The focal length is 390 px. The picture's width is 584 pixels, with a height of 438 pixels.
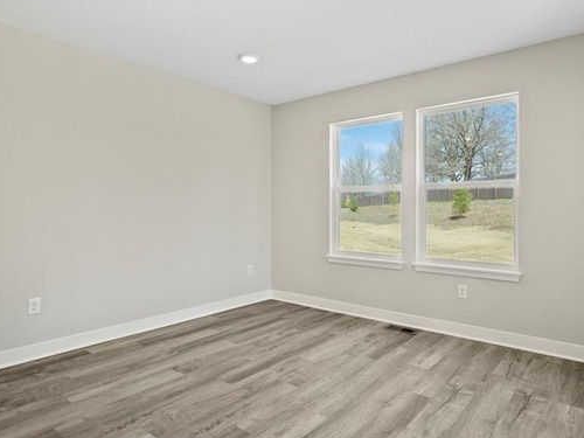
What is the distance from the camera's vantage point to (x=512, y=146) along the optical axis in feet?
10.7

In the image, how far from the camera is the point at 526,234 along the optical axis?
10.2 ft

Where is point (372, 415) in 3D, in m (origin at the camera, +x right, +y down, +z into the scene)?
(0.46, 1.11, 2.21)

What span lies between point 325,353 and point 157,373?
1265mm

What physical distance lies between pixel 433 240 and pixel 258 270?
2247mm

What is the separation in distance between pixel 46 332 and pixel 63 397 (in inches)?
36.5

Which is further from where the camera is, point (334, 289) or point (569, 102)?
point (334, 289)

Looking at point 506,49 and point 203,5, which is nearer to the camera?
point 203,5

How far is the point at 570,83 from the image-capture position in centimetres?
286

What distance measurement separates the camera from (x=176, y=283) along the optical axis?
416 centimetres

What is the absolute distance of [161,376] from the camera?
2830mm

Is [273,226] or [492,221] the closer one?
[492,221]

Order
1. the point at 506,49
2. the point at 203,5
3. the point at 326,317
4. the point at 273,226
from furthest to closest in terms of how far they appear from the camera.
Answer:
the point at 273,226, the point at 326,317, the point at 506,49, the point at 203,5

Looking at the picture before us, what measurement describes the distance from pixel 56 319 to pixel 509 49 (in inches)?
172

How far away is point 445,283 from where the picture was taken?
11.8 ft

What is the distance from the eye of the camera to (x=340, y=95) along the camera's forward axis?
14.5 feet

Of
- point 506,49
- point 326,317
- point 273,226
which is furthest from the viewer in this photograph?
point 273,226

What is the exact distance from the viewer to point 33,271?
321cm

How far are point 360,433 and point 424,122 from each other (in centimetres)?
292

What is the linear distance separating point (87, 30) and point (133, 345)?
2.56 meters

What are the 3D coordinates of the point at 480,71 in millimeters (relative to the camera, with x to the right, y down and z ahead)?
(1692, -1319, 3348)

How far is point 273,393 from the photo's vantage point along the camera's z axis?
2.52 m

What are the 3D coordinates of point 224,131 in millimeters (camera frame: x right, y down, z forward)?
(-766, -1016, 4572)
